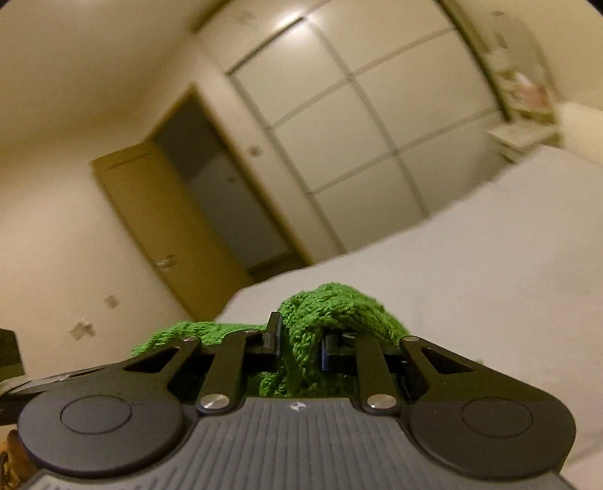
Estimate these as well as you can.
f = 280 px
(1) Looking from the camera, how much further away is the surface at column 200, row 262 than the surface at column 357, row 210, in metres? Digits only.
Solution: 0.41
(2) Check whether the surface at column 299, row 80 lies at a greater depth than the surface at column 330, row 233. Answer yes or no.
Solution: no
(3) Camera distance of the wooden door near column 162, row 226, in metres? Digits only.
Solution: 2.15
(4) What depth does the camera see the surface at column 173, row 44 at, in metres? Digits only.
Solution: 1.72
